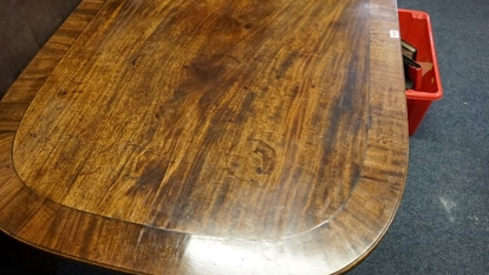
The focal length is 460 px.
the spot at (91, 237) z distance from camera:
985 millimeters
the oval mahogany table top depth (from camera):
1166 millimeters
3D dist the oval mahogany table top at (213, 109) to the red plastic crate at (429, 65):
1193 millimeters
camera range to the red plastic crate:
1974 millimeters
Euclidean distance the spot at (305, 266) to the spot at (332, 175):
209 millimeters
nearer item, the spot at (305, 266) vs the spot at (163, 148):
the spot at (305, 266)
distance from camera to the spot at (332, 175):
1045 millimeters
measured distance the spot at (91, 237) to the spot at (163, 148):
249 millimeters
